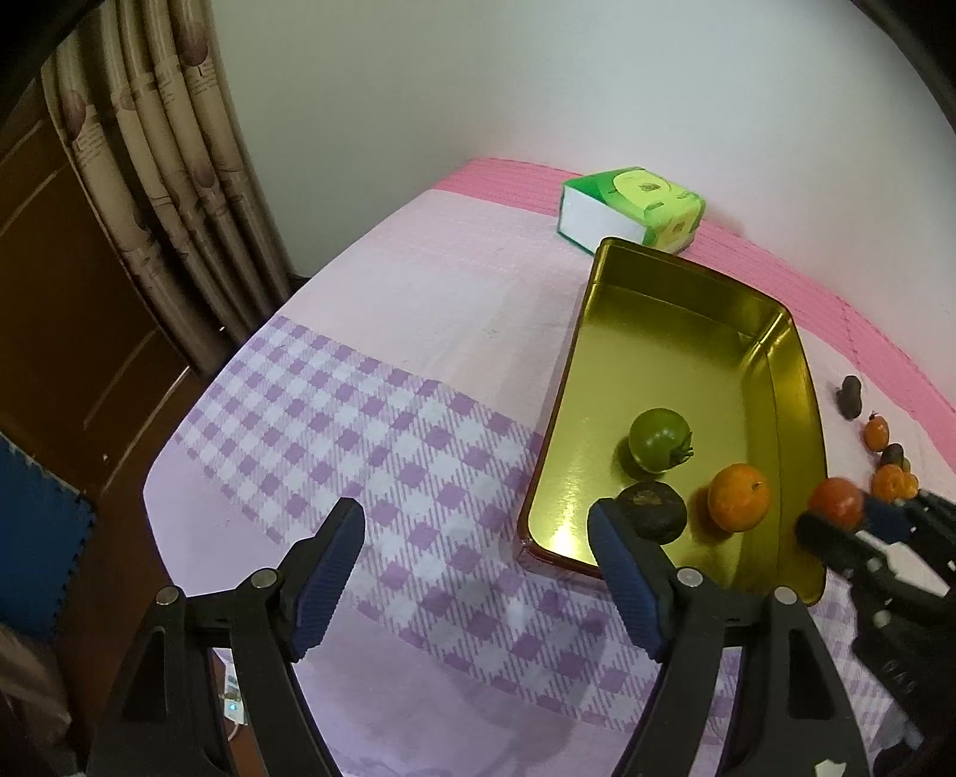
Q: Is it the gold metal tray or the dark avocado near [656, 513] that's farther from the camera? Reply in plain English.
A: Of the gold metal tray and the dark avocado near [656, 513], the one with the larger depth is the gold metal tray.
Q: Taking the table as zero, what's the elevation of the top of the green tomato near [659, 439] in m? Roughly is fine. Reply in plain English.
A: Measured up from the table, the highest point of the green tomato near [659, 439] is at 0.03 m.
